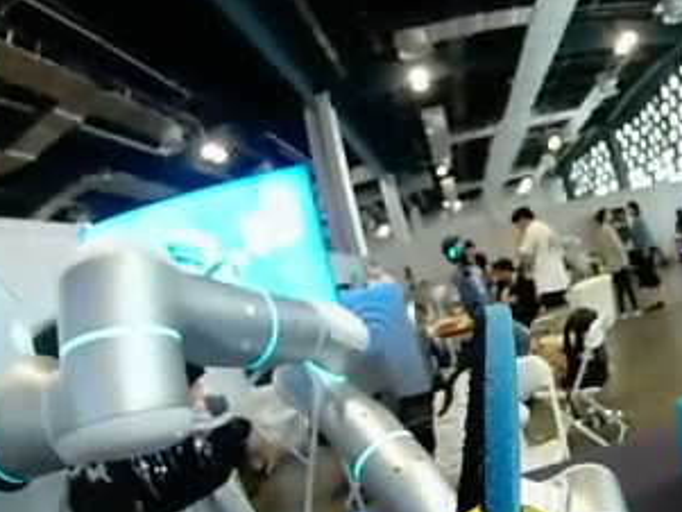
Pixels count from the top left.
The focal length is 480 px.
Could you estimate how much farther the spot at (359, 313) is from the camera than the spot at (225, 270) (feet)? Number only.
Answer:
4.5
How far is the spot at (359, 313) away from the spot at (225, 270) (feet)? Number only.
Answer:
5.1
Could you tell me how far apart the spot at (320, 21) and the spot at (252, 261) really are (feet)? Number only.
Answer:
17.1
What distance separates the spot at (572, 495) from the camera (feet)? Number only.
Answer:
1.5
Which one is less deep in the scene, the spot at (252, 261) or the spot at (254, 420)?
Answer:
spot at (252, 261)
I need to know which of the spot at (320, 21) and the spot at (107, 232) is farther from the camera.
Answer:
spot at (320, 21)
